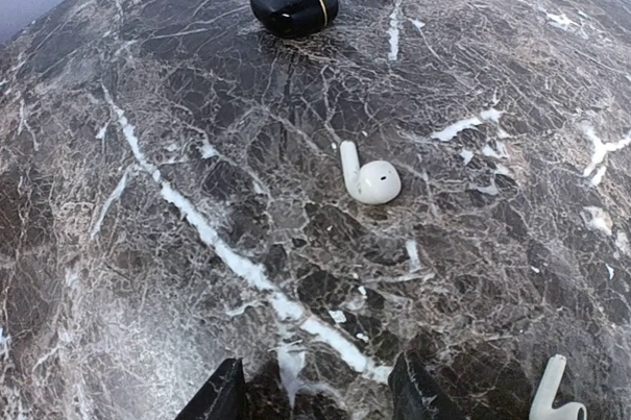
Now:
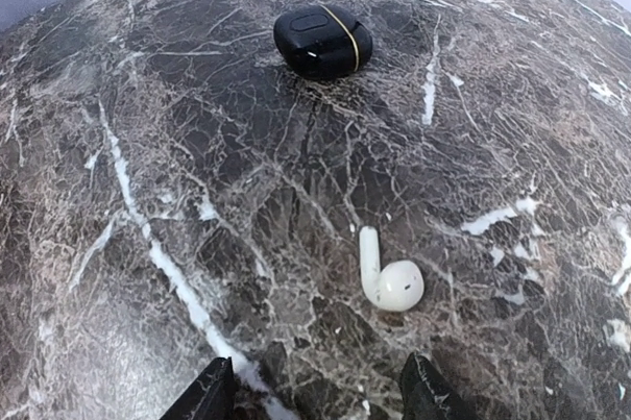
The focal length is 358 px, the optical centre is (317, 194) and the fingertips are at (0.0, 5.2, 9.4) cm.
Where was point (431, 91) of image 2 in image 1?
[395, 34]
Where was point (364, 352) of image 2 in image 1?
[355, 244]
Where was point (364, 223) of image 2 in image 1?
[343, 140]
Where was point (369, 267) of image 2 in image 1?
[350, 171]
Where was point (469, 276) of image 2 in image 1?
[443, 174]
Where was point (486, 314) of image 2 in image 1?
[463, 204]
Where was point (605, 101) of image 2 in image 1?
[564, 28]
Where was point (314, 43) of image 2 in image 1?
[286, 5]
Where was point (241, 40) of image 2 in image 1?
[223, 16]
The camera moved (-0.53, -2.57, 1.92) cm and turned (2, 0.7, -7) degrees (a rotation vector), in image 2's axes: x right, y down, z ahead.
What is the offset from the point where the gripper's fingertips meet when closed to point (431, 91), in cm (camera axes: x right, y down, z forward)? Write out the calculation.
Match in image 1: (395, 34)
Lens distortion: too large to triangulate
Depth by eye ~ 16.8 cm
Right of the camera ~ 5.7 cm
Down from the camera ~ -5.2 cm
From the fingertips = (right, down, depth) - fingertips = (5.7, -5.2, 16.8) - (0.0, 5.2, 9.4) = (5.7, -10.4, 7.4) cm
If I closed now, would that point be between the fingertips? no
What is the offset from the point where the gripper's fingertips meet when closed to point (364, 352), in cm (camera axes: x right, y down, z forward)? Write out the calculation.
Match in image 1: (355, 244)
Lens distortion: too large to triangulate
Depth by eye ~ 10.2 cm
Right of the camera ~ 1.4 cm
Down from the camera ~ 4.8 cm
From the fingertips = (right, down, depth) - fingertips = (1.4, 4.8, 10.2) - (0.0, 5.2, 9.4) = (1.4, -0.4, 0.8) cm
If I closed now, would that point be between the fingertips? maybe
